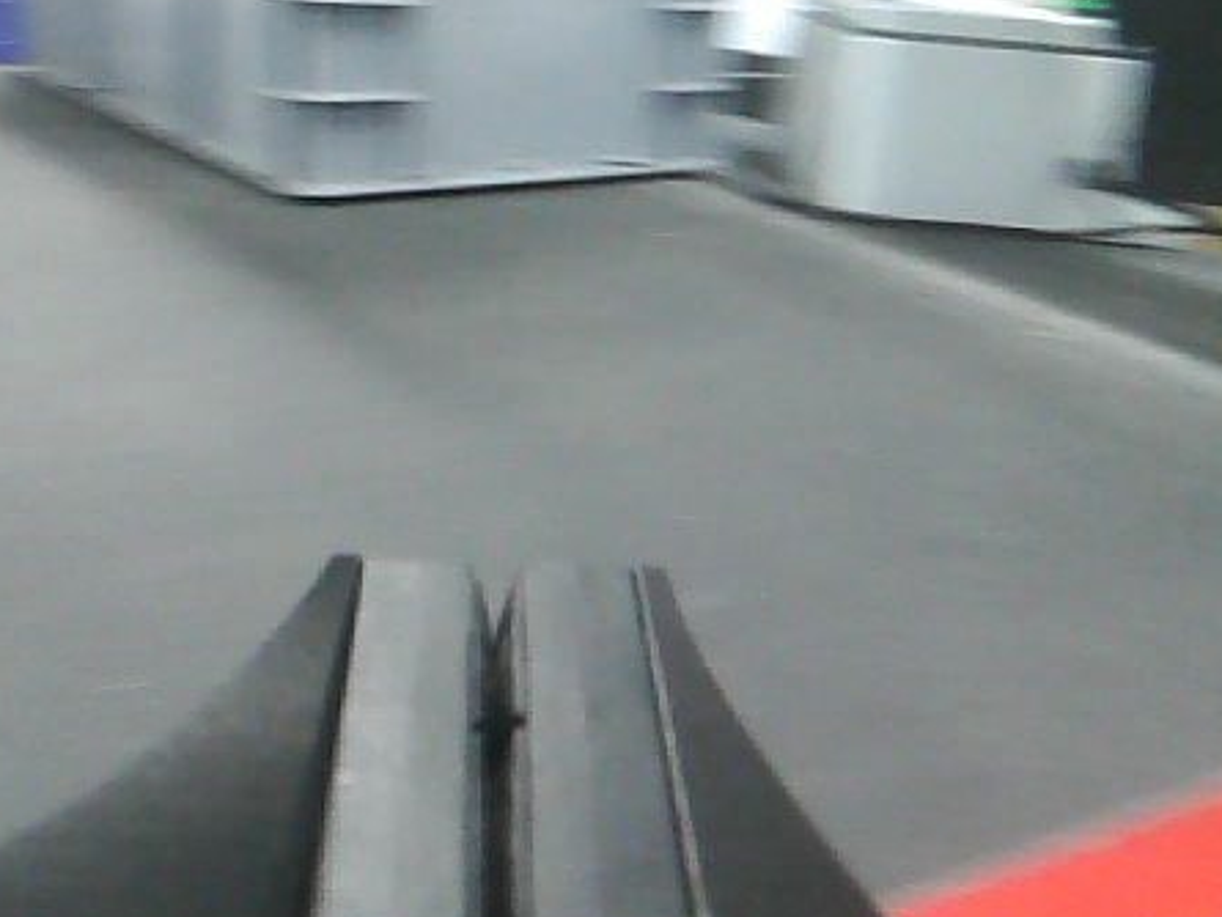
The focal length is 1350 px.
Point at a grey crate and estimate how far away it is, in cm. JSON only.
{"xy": [341, 20], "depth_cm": 93.4}
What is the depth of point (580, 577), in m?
0.105
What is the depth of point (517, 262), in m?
0.854
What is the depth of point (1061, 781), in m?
0.380
